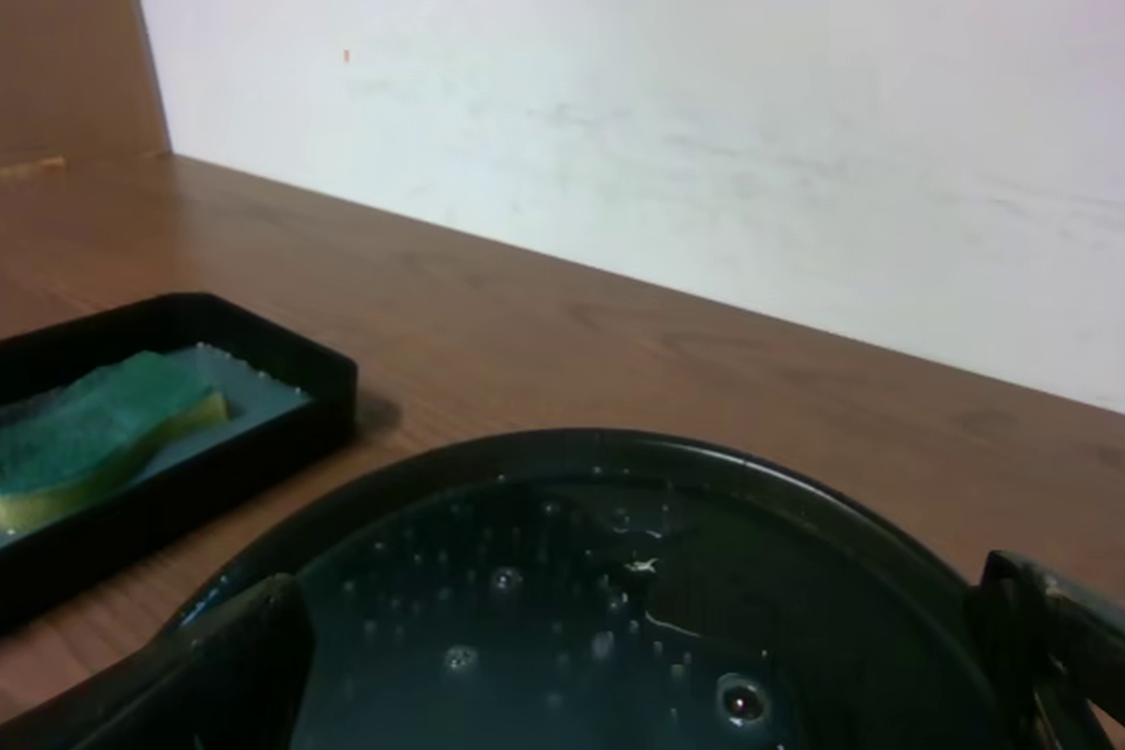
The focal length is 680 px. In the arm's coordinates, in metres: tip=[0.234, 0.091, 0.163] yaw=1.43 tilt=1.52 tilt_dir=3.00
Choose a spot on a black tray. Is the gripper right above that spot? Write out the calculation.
Black tray: at (48, 561)
Going straight down, the gripper lands: below the image
Gap right in the image ≈ -0.222 m
Gap up in the image ≈ 0.135 m
Image right, in the arm's axes = (cos(yaw), sin(yaw)) = (cos(1.43), sin(1.43)) = (0.140, 0.990)
Image up, in the arm's axes = (-sin(yaw), cos(yaw)) = (-0.990, 0.140)
Move = gap right · image right + gap up · image up = -0.222 · (0.140, 0.990) + 0.135 · (-0.990, 0.140) = (-0.165, -0.201) m
Target = tip + move = (0.234, 0.091) + (-0.165, -0.201) = (0.069, -0.110) m
Distance to move = √((-0.165)² + (-0.201)²) = 0.260 m
Lined up (within 0.02 m)? 0.260 ≥ 0.02, so no
